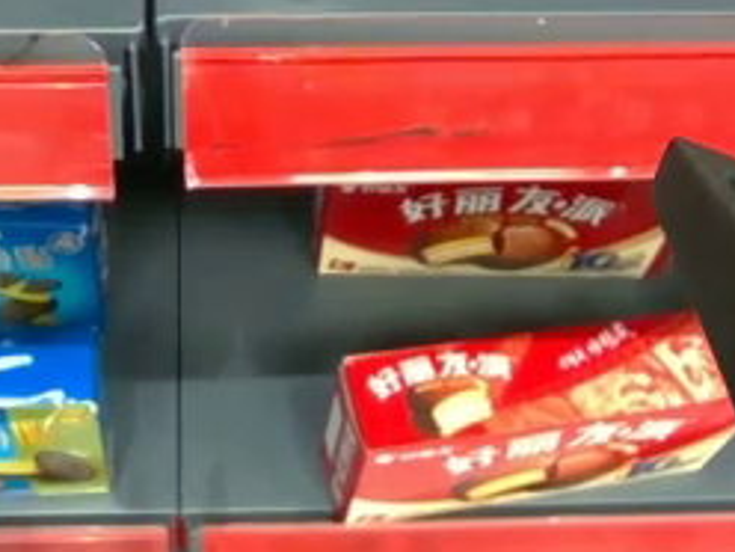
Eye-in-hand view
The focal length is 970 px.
By my estimate, point x=588, y=503 is 0.551 meters from the camera.
The distance between the lens and point x=203, y=1 is 0.249 meters.
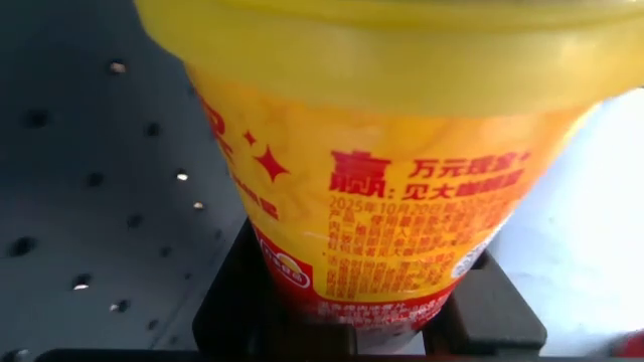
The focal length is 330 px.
By my estimate, point x=103, y=201 is 0.099 meters from the camera.
The distance between the lens and point x=49, y=308 is 0.094 meters.
